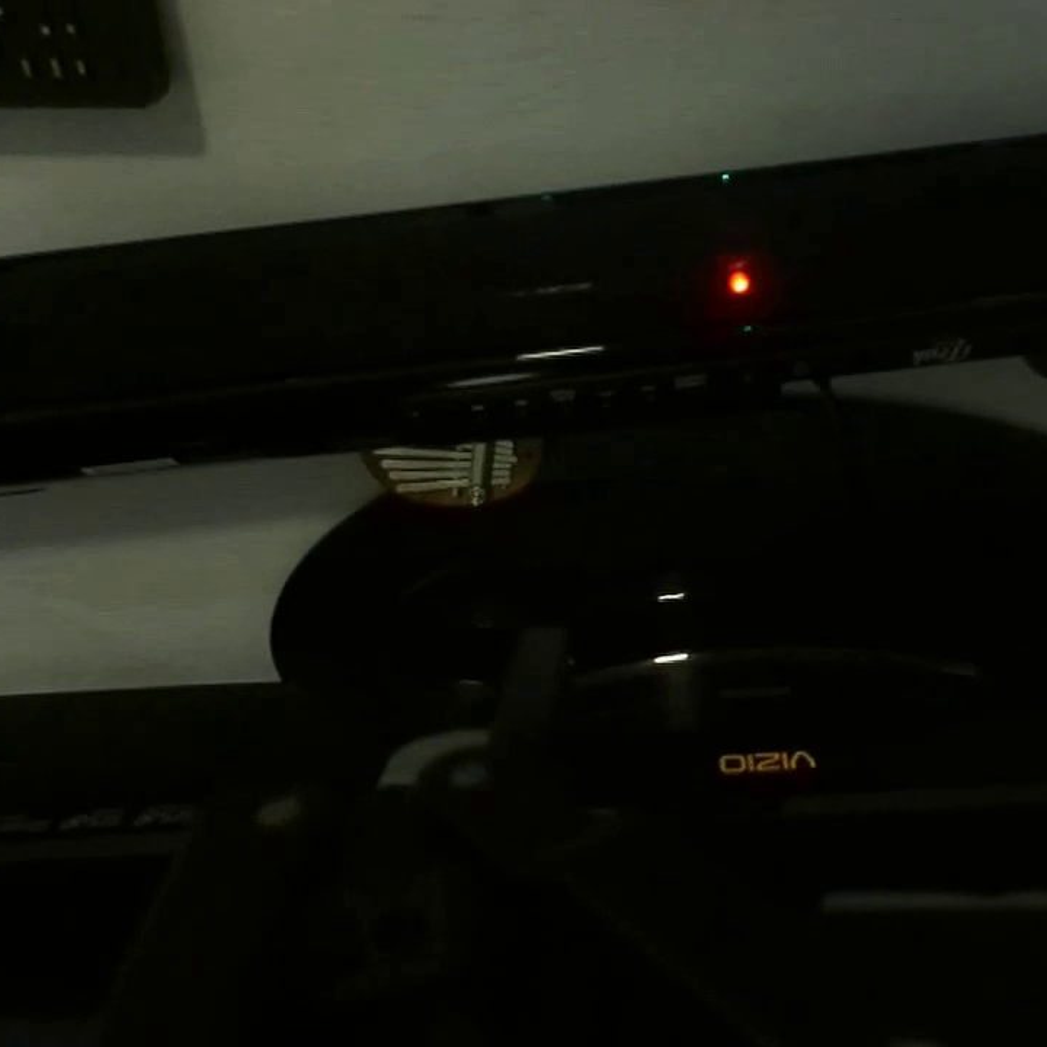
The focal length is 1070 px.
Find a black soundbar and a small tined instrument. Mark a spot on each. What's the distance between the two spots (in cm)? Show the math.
Black soundbar: at (307, 314), depth ≈ 32.9 cm
Small tined instrument: at (461, 471), depth ≈ 40.2 cm
Gap across the image ≈ 5.6 cm
Depth gap = 40.2 - 32.9 = 7.3 cm
Distance = sqrt(gap across the image^2 + depth gap^2) = sqrt(5.6^2 + 7.3^2) = 9.2 cm
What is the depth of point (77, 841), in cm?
36.1
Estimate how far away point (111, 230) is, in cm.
37.3
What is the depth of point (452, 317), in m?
0.325
